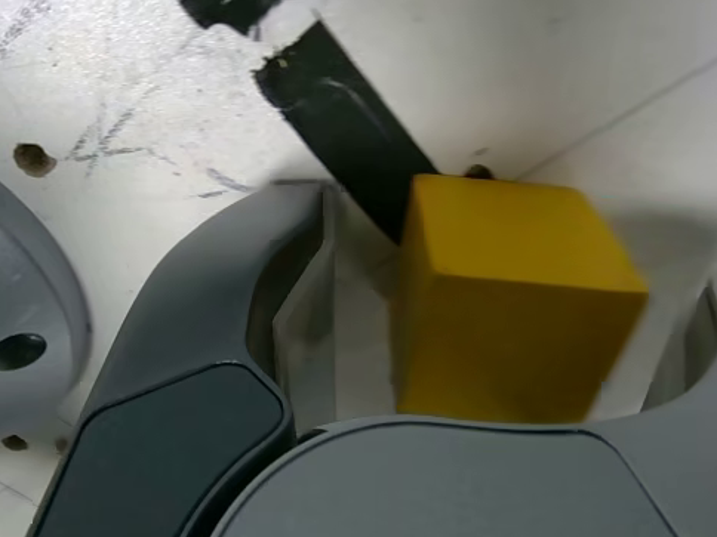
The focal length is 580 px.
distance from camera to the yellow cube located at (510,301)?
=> 99 mm
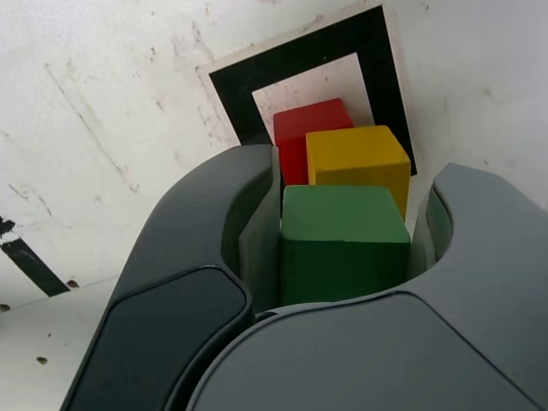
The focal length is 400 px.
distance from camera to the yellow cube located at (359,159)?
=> 169 mm
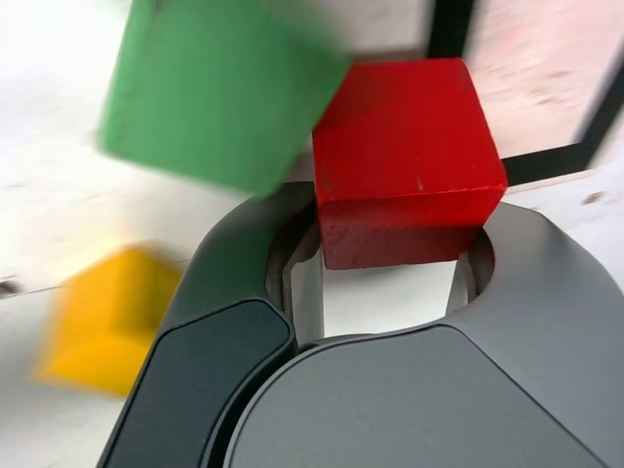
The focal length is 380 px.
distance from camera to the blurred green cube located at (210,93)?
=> 76 mm
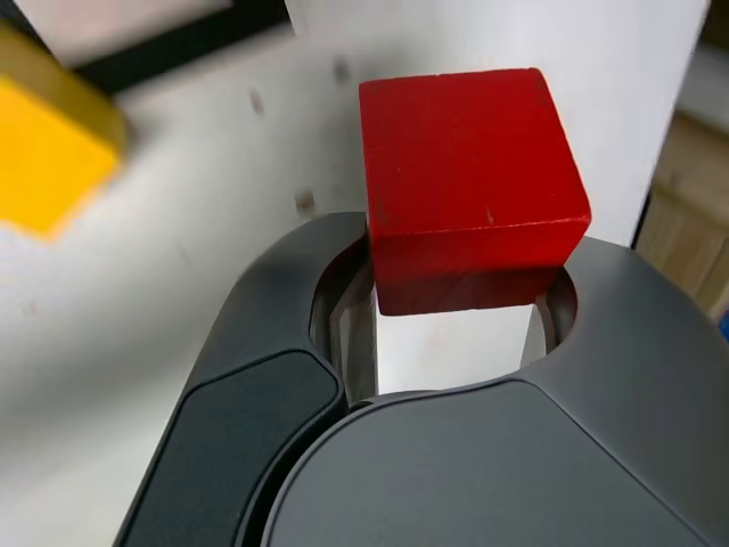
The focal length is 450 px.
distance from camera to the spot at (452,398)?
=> 64 mm
